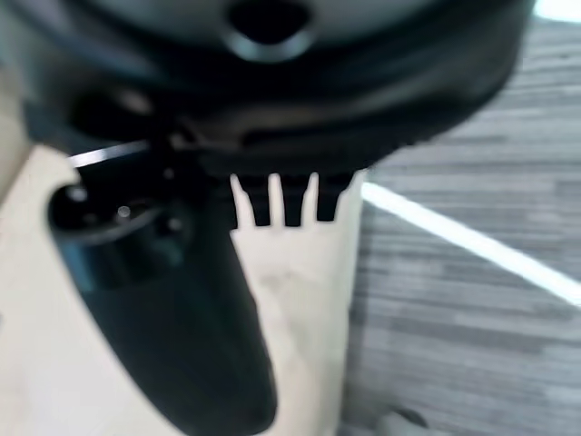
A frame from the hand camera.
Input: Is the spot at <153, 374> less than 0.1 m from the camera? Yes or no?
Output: Yes
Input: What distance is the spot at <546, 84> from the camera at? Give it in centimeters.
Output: Roughly 70.1 cm
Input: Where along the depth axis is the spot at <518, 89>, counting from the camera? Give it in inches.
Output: Roughly 28.2 in
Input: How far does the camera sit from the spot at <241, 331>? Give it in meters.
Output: Roughly 0.086 m
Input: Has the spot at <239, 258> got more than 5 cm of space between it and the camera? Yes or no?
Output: Yes
